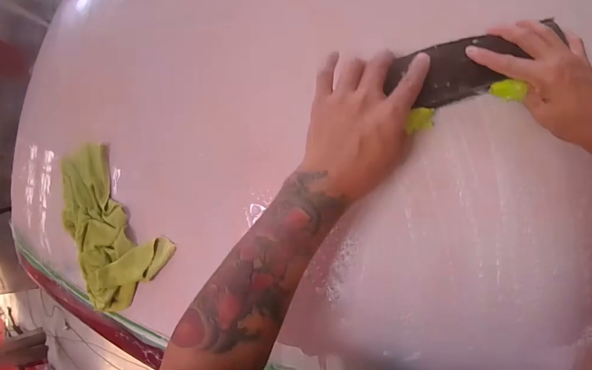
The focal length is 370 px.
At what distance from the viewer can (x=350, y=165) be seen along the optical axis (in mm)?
296

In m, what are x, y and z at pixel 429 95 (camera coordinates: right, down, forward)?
(0.123, -0.087, 0.323)

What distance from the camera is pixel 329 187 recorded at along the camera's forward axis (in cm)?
29.8

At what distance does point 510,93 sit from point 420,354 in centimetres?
28.1

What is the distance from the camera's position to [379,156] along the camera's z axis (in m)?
0.297

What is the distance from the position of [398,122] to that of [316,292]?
0.192 metres

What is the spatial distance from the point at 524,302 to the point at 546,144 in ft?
0.546

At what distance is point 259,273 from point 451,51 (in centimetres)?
27.3

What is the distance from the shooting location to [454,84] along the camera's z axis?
1.048ft

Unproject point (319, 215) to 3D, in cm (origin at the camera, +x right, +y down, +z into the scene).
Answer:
(1.9, 2.4, 29.5)

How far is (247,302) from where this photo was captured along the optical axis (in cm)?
27.7

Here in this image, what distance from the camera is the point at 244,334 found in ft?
0.894

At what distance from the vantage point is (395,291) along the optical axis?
13.26 inches

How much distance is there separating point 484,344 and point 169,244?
14.99 inches

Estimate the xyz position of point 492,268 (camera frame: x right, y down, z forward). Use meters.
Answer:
(0.186, 0.081, 0.309)

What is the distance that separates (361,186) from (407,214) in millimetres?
70

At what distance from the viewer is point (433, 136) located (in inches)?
13.18

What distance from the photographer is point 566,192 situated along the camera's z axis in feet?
0.955
